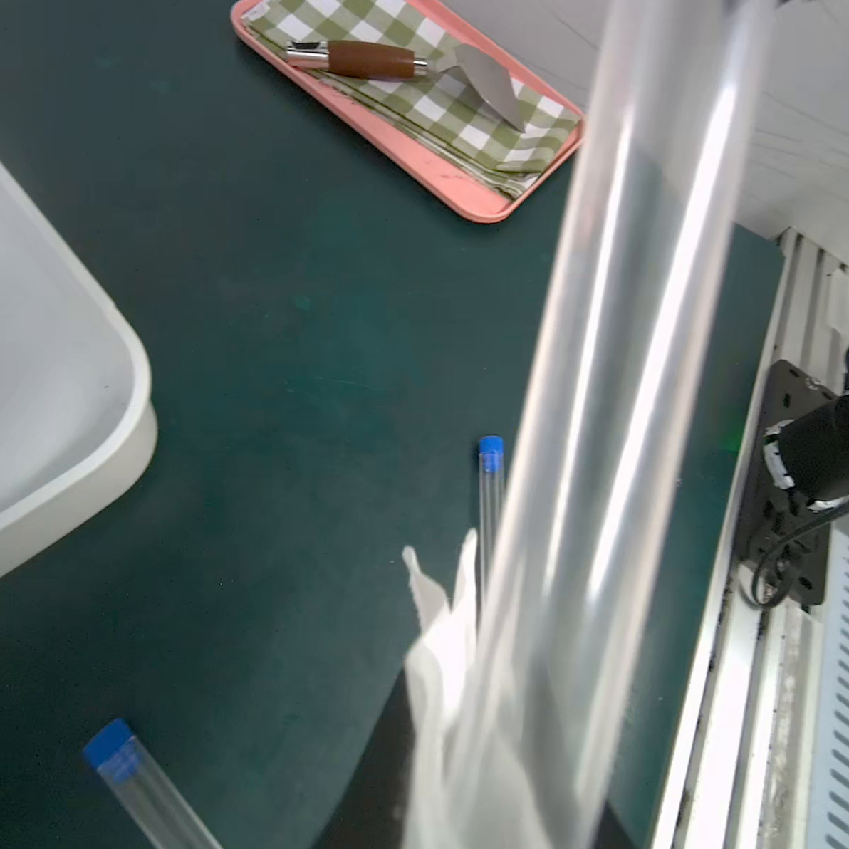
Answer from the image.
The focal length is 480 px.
Input: To tow the small blue cap at pixel (114, 737) toward the nearer side edge of the picture, do you pull it right?
Output: No.
Input: To drag the small blue cap at pixel (114, 737) away from the centre of the photo, which way should it be pulled, right or left?
Output: Left.
